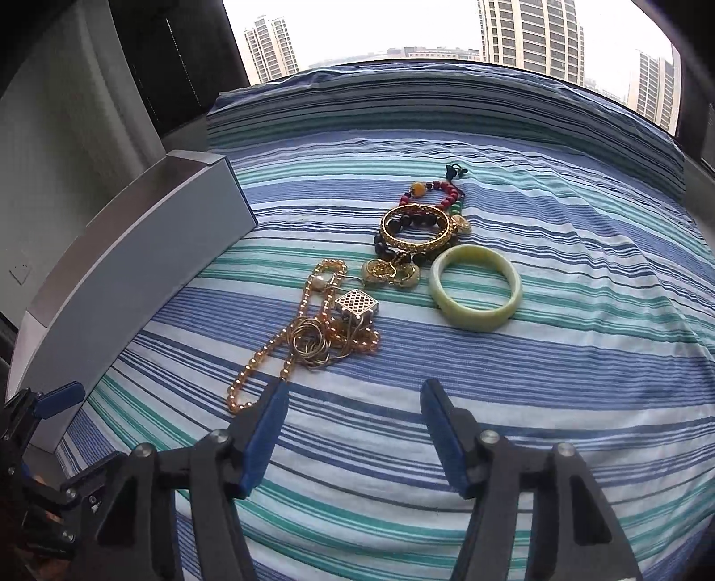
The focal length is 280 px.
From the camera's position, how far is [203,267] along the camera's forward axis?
0.933ft

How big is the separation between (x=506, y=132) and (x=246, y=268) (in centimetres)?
49.4

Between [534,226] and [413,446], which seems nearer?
[413,446]

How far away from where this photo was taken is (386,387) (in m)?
0.175

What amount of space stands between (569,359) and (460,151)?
0.335 m

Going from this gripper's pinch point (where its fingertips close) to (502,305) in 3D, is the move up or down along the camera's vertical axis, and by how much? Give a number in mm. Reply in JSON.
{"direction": "up", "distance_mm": 39}

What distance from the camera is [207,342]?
22.3 centimetres

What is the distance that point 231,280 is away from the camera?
26.3 centimetres

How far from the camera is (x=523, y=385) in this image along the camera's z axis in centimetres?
15.4

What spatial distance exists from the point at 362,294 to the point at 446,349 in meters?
0.076

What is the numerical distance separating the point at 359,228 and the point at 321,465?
8.61 inches

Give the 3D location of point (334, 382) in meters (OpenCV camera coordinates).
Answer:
(-0.013, 0.050, 0.183)

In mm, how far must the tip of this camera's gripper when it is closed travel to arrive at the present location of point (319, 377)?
65

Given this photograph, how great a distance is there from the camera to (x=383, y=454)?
15.0 centimetres

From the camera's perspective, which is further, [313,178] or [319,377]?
[313,178]

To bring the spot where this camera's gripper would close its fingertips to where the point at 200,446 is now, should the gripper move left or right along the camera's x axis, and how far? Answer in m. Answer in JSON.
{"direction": "left", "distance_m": 0.049}

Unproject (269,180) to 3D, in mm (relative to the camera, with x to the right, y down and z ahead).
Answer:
(-132, -202, 384)

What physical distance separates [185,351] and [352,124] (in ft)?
1.622

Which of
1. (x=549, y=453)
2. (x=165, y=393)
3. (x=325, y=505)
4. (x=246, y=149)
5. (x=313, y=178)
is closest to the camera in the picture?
(x=549, y=453)

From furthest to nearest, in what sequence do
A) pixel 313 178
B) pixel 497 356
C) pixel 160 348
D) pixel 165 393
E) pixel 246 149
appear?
pixel 246 149 → pixel 313 178 → pixel 160 348 → pixel 165 393 → pixel 497 356

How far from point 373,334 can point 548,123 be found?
1.686 feet

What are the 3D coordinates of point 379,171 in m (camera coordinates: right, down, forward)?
(0.034, -0.186, 0.338)

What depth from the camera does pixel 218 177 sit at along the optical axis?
24.0 centimetres

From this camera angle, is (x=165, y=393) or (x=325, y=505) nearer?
(x=325, y=505)

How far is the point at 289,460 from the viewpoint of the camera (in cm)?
15.6

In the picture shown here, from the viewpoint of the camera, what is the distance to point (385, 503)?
0.432ft

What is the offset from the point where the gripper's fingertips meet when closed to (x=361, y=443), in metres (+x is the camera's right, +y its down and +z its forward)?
(0.003, 0.047, 0.027)
